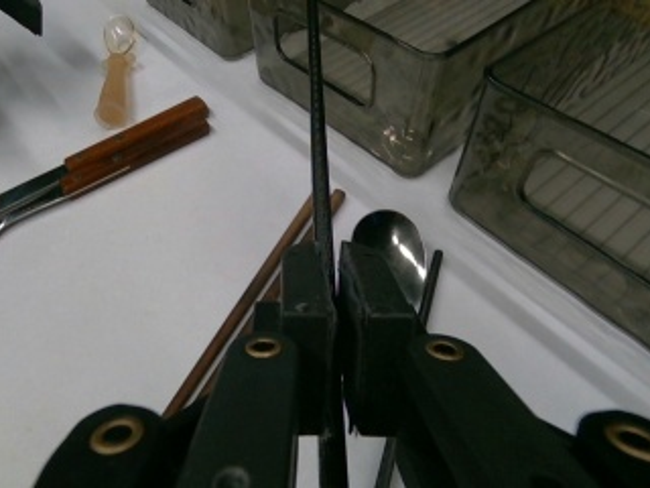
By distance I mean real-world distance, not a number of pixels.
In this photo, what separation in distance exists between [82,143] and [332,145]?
0.559ft

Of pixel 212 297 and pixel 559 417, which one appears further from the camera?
pixel 212 297

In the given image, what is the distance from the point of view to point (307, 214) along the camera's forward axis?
0.239 m

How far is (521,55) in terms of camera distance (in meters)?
0.194

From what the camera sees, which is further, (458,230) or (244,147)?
(244,147)

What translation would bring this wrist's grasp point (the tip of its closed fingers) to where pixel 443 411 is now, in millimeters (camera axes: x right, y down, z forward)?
(17, 15, -55)

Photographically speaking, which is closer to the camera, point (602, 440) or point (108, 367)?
point (602, 440)

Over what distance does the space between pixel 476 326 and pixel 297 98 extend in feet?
0.601

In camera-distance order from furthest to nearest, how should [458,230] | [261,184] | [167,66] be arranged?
[167,66], [261,184], [458,230]

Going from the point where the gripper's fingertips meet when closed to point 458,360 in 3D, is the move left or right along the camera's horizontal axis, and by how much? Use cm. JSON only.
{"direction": "right", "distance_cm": 2.2}

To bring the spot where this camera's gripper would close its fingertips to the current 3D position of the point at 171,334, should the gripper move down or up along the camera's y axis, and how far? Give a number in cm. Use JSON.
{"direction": "down", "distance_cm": 3.6}

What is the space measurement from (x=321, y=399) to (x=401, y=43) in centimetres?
17.4

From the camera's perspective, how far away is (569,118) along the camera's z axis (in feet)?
0.545

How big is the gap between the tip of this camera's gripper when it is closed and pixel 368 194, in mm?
143

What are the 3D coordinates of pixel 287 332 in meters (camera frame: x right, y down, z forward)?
(-0.006, 0.015, 0.074)

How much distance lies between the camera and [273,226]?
23.8 cm

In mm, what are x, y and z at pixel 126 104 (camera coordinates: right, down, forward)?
(-145, -102, 310)

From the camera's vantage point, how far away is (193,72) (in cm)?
33.2

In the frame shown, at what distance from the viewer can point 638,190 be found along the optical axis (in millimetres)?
161

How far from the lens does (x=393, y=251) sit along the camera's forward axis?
0.213 m

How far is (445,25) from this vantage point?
354mm

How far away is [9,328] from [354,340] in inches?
8.15

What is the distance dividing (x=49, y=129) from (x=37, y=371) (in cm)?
18.8

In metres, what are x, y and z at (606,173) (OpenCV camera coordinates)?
(0.100, -0.025, 0.167)

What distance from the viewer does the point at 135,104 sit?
0.310 metres

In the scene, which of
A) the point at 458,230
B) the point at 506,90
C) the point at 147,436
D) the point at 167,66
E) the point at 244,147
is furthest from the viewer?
the point at 167,66

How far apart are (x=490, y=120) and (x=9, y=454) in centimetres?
24.4
